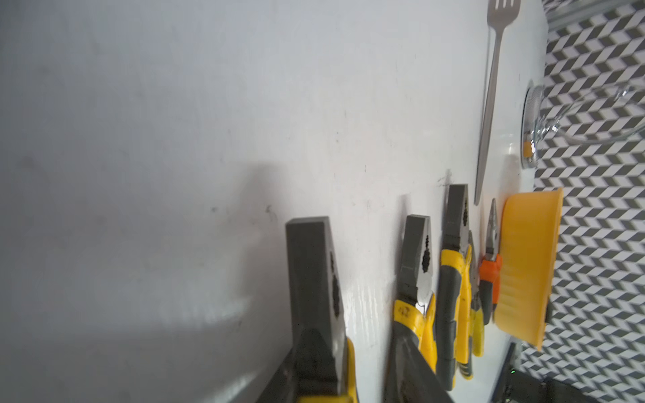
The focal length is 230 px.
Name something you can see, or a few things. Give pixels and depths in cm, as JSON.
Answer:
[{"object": "orange-handled pliers", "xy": [491, 276], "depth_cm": 28.5}]

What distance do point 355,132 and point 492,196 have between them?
0.941 feet

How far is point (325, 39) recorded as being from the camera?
0.304 feet

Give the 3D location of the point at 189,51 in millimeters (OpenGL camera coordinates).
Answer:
(-42, 42, -61)

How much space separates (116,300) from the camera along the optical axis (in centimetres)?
5.6

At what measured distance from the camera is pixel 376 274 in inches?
5.35

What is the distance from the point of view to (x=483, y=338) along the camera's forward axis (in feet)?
0.914

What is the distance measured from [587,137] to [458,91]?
2.054 feet

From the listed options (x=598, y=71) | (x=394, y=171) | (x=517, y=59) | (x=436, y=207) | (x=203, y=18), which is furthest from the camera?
(x=598, y=71)

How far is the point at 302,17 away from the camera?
0.084m

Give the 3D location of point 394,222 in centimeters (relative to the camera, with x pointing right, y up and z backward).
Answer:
(3.3, -0.4, -14.4)

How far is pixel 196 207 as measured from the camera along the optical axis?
66mm

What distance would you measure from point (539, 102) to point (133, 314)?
606 millimetres

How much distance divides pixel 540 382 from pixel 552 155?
0.524 meters

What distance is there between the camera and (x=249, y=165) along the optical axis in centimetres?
7.5

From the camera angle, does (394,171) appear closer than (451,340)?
Yes

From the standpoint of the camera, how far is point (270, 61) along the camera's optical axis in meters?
0.077

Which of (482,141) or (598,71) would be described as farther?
(598,71)
